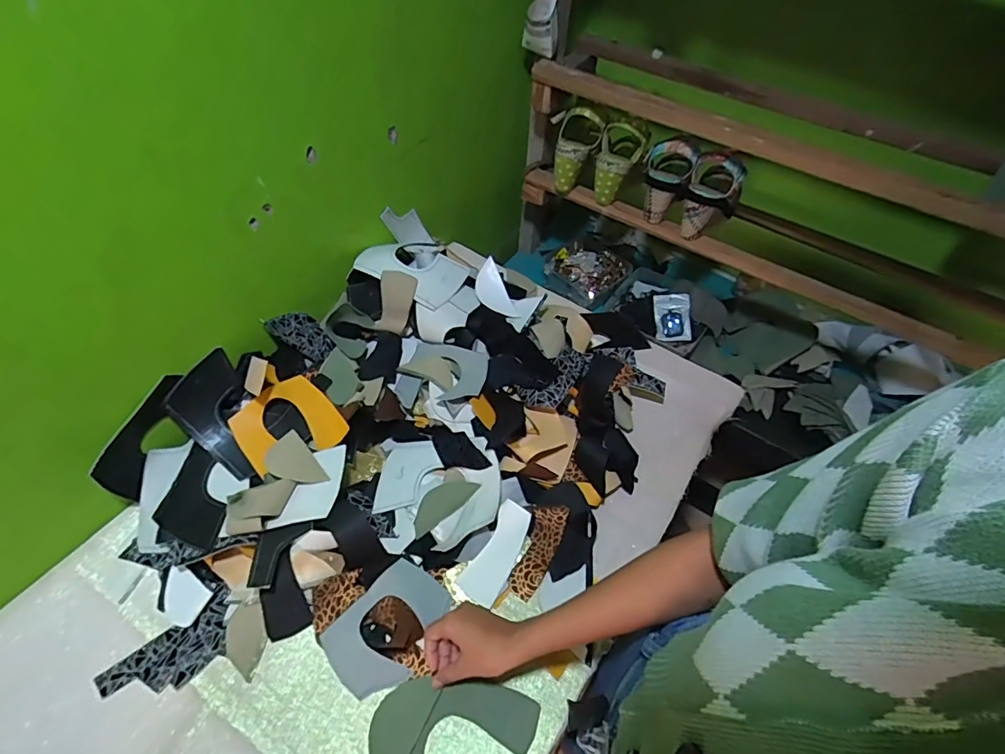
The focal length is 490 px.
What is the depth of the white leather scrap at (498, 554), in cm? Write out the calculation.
Edge pixels: (525, 508), (469, 601)
Real span across the view ≈ 13.9 cm
Apparent span = √((525 - 469)² + (601 - 508)²) = 109 px
Distance = focal length × real span / apparent span = 490 × 13.9 / 109 = 62.5 cm
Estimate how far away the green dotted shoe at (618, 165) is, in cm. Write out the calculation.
Edge pixels: (640, 129), (594, 199)
Real span across the view ≈ 15.2 cm
Apparent span = √((640 - 594)² + (199 - 129)²) = 84 px
Distance = focal length × real span / apparent span = 490 × 15.2 / 84 = 88.7 cm
